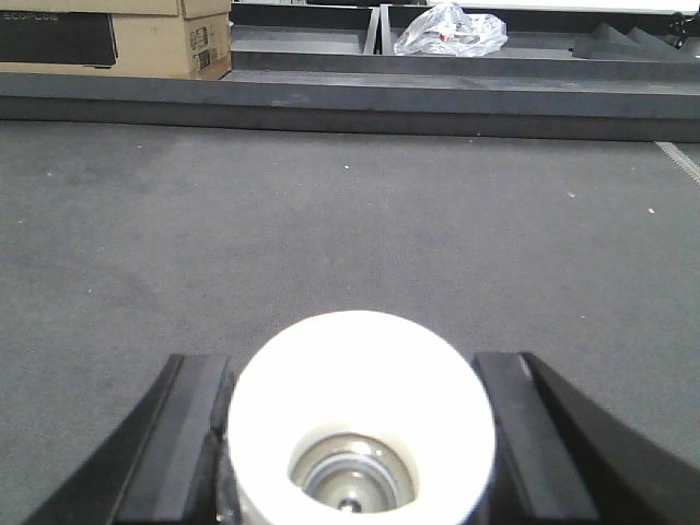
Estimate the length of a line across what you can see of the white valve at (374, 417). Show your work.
True size ≈ 4.5 cm
Edge pixels: (228, 417), (492, 417)
Size in pixels = 492 − 228 = 264 px
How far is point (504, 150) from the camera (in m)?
0.835
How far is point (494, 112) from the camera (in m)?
0.848
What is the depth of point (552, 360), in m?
0.485
